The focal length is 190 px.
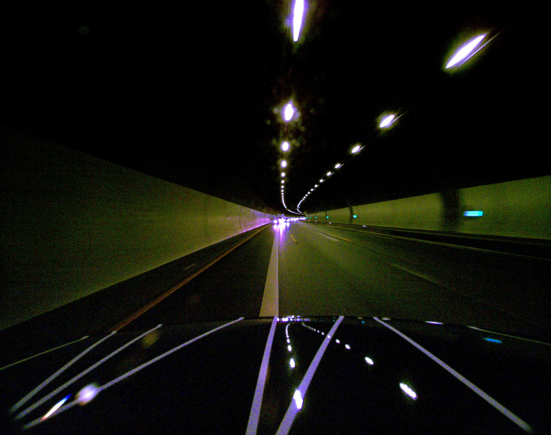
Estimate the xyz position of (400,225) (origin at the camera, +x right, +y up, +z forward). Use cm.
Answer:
(1272, -63, 1992)

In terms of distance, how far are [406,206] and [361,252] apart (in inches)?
534

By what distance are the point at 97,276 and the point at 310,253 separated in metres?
7.30

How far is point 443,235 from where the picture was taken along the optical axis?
14.3 metres

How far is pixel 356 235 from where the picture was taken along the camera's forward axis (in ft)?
56.5

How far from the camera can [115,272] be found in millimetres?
4851

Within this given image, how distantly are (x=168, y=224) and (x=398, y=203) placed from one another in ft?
69.2

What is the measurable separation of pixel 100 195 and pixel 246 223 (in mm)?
19759

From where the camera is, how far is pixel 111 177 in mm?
4747

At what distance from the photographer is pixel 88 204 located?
431cm

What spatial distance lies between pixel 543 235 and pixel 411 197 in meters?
9.14

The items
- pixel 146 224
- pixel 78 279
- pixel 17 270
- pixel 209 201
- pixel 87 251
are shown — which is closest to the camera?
pixel 17 270

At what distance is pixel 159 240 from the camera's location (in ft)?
22.6

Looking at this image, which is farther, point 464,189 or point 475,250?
point 464,189

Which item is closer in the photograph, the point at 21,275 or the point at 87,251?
the point at 21,275

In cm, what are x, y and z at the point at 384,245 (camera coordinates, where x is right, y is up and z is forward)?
(611, -146, 1096)

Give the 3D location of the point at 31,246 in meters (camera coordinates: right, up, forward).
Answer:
(-4.23, -0.47, 3.35)

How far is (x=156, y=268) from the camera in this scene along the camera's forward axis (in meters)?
6.39

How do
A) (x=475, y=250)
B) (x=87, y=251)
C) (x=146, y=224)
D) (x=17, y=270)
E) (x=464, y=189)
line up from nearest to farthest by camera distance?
(x=17, y=270), (x=87, y=251), (x=146, y=224), (x=475, y=250), (x=464, y=189)

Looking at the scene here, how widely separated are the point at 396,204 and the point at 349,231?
5938mm

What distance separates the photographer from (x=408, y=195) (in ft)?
59.5

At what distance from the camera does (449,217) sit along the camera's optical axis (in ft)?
46.7

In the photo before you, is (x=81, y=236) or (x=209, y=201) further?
(x=209, y=201)
